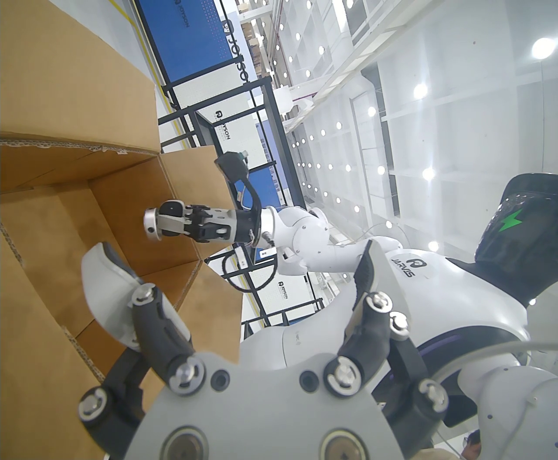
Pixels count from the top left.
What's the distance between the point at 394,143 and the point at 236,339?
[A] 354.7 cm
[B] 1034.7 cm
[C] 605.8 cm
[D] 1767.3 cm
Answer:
C
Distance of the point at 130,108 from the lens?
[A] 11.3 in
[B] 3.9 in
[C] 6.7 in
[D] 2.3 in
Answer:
A
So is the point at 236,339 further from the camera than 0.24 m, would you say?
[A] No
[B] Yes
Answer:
B
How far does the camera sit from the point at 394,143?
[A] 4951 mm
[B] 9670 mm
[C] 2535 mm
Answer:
A
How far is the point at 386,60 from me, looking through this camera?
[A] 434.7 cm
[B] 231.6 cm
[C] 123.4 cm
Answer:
A
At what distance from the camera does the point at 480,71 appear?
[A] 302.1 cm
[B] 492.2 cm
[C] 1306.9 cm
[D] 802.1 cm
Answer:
A
